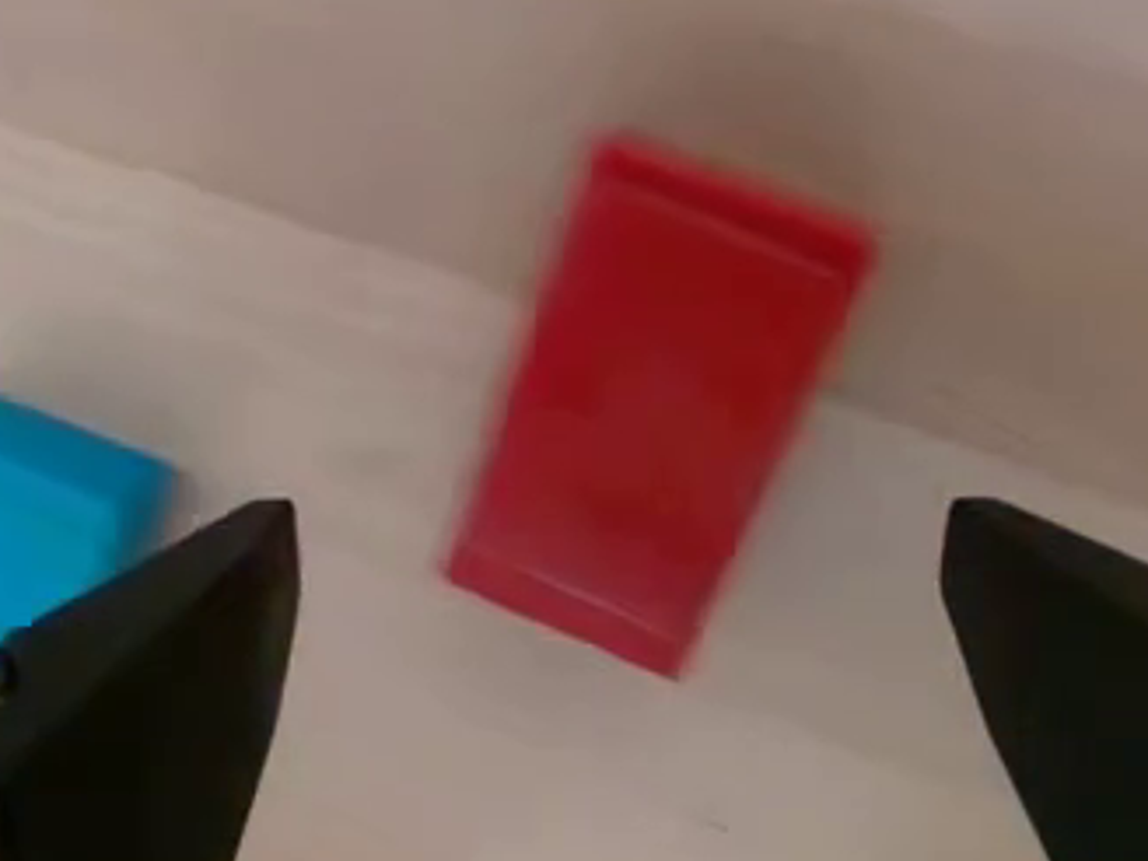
Width-wise, the red block near [712, 271] comes in at 3.2 centimeters.
Measured end to end, the red block near [712, 271] is approximately 6.0 centimeters.
The z-distance from the camera to the red block near [712, 271] is 12.8 centimeters.
The blue block near [33, 502] sits 15.9 centimeters from the camera.
